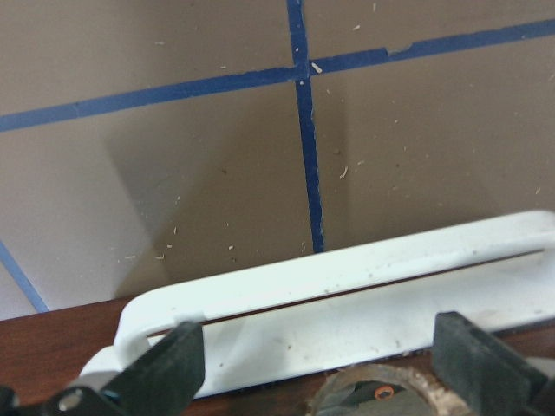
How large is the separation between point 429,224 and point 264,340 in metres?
0.200

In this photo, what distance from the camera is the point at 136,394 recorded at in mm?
92

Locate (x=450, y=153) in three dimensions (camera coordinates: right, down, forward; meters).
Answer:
(0.124, -0.040, 0.302)

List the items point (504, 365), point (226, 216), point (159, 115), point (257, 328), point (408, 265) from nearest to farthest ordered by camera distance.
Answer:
point (504, 365), point (408, 265), point (257, 328), point (159, 115), point (226, 216)

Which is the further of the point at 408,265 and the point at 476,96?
the point at 476,96

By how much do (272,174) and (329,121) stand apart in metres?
0.055

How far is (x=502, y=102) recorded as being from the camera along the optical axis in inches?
11.17

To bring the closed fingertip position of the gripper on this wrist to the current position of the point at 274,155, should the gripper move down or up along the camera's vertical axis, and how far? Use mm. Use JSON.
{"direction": "up", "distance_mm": 75}

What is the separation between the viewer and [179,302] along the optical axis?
151mm

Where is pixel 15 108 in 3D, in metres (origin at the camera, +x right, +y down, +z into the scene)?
(-0.164, -0.060, 0.245)

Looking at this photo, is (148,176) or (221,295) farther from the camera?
(148,176)

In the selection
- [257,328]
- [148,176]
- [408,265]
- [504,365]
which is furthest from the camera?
[148,176]

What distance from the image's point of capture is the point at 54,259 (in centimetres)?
31.2

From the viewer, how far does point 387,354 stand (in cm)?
18.5

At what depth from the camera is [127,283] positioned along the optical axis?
33.6 centimetres

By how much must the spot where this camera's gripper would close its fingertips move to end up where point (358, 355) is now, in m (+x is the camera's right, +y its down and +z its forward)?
(0.023, 0.030, 0.027)

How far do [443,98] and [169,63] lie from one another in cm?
18.1

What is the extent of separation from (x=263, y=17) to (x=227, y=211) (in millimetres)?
138

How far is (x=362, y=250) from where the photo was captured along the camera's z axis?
15.7 cm

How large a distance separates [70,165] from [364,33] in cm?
20.8

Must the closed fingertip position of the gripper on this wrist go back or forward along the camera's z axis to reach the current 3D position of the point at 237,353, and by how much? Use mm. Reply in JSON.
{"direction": "forward", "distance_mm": 33}

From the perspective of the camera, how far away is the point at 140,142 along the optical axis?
26.8cm

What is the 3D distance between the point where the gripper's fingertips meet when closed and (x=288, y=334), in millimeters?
46

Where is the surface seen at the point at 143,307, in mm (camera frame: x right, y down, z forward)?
(-53, 38, 153)

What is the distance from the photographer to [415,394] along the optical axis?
184 mm

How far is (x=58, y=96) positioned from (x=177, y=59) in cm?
7.6

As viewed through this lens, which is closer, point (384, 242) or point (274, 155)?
point (384, 242)
